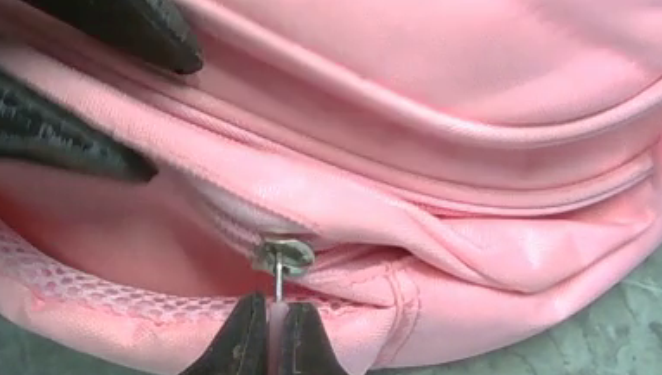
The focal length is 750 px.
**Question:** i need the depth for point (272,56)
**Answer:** 0.155 m

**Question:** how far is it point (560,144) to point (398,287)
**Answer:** 0.050 m

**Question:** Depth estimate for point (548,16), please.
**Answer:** 0.160 m

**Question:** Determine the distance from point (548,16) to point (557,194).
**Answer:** 0.046 m

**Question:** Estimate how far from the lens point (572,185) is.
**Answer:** 0.187 m

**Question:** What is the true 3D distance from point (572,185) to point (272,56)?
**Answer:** 0.083 m

